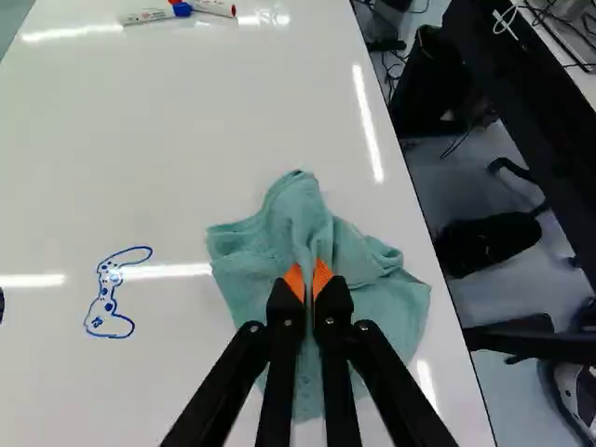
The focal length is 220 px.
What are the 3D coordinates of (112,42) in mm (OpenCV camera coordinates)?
(-313, -306, 341)

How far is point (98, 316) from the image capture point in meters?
0.213

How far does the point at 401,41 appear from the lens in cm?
156.7

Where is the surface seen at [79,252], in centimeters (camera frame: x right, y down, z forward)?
(-24.2, 2.2, 23.2)

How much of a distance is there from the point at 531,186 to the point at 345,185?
1603 mm

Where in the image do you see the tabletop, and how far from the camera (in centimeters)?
(168, 168), 27.1 centimeters

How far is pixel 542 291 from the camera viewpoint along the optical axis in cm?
106.4

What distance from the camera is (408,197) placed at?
0.905 ft

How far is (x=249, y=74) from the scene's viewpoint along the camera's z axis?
331mm

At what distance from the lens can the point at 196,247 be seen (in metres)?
0.241

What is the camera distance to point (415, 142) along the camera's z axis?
1.315m

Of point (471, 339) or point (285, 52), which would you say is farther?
point (471, 339)

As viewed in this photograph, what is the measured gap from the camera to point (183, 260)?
0.236 m

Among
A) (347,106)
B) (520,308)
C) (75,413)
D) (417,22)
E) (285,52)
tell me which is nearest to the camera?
(75,413)

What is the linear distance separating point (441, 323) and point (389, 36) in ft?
6.638

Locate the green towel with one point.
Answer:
(270, 237)

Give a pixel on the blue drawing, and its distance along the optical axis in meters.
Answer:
[109,305], 0.217 meters

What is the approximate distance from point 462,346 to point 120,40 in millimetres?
637

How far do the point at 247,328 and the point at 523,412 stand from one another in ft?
4.573

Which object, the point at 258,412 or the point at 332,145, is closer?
the point at 258,412
